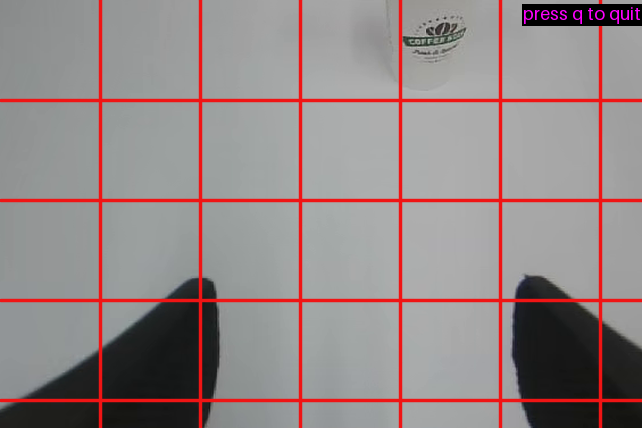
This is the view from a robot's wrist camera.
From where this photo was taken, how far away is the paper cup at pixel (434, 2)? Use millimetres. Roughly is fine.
436

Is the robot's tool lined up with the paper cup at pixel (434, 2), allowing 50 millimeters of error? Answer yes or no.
no

